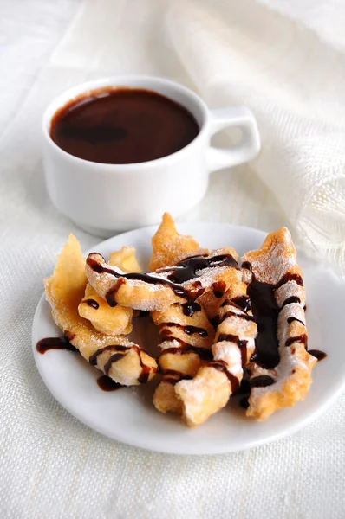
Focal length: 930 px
The front-to-back separation from the stack of pastry strips near [191, 320] back to the cup rim near [121, 83] is 4.0 inches.
The front-to-back separation from the fried pastry stick near [278, 328] back to pixel [175, 148] is 2.6 inches.
The front-to-back separation from pixel [100, 311] back to the white ceramic cup near [143, 180] is 2.3 inches.
The front-to-back separation from pixel [282, 265] back to the cup handle near [245, 140] is 3.1 inches.
The camera is separated from pixel [335, 256] by 17.3 inches.
